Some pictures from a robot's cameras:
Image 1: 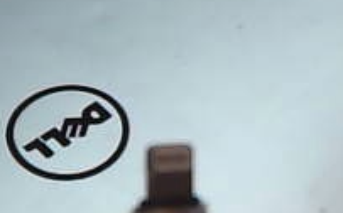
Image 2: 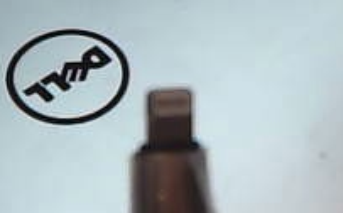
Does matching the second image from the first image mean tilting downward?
yes
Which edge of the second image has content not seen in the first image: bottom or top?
bottom
